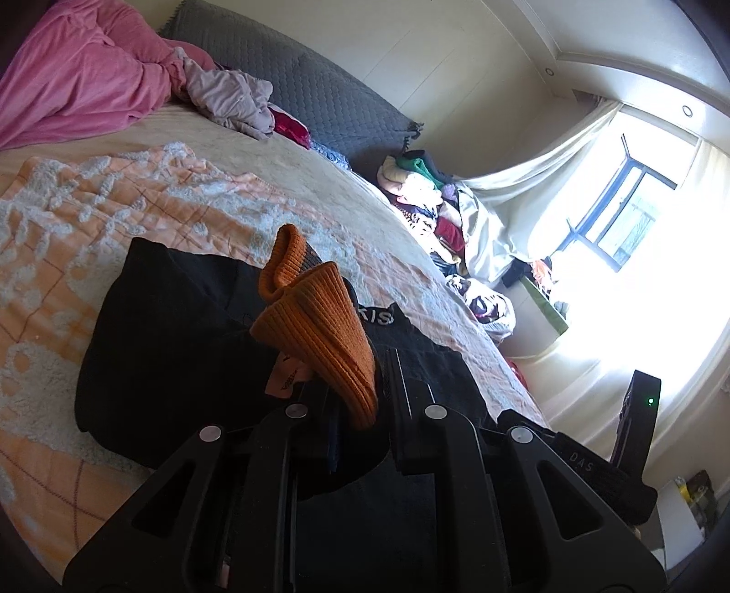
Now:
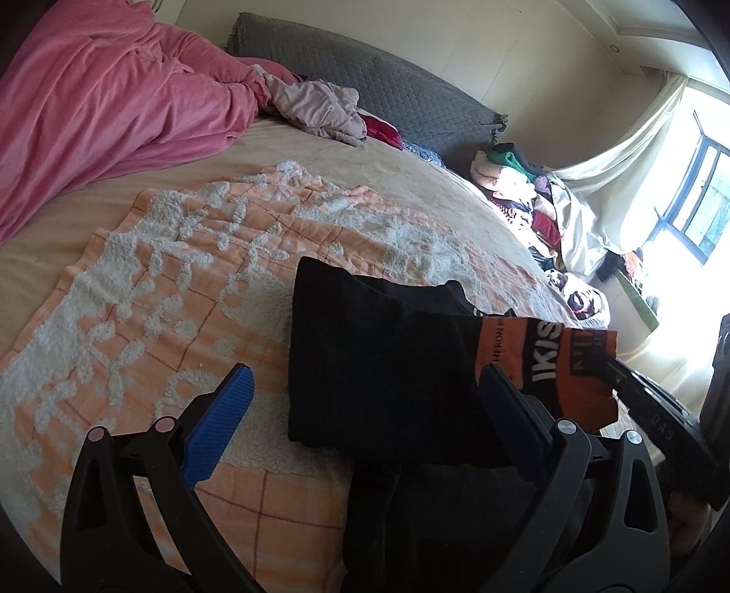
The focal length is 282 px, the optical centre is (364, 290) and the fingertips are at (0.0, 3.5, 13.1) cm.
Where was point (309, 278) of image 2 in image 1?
[135, 254]
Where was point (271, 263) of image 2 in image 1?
[126, 237]
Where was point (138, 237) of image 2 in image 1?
[13, 205]
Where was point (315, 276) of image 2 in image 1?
[141, 253]
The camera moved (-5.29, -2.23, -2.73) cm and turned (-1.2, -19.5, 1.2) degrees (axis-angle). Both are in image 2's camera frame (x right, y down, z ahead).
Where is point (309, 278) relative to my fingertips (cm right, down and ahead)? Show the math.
In image 1: (135, 254)
Lens distortion: too large to triangulate
Depth by eye ≈ 22.7 cm
Right of the camera = (x - centre x) · depth / focal length = (309 - 364) · 22.7 / 282 = -4.4 cm
Down from the camera = (y - centre y) · depth / focal length = (278 - 290) · 22.7 / 282 = -1.0 cm
From the fingertips = (right, down, depth) - fingertips = (-4.4, -1.0, 22.7) - (0.0, 3.5, 13.1) = (-4.4, -4.5, 9.6) cm
Would the fingertips close on that exact spot? no
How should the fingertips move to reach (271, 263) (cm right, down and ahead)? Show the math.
In image 1: (126, 237)
Lens distortion: too large to triangulate
Depth by eye ≈ 27.9 cm
Right of the camera ≈ -9.6 cm
Down from the camera ≈ -2.8 cm
From the fingertips = (right, down, depth) - fingertips = (-9.6, -2.8, 27.9) - (0.0, 3.5, 13.1) = (-9.6, -6.3, 14.8) cm
Would the fingertips close on that exact spot? no
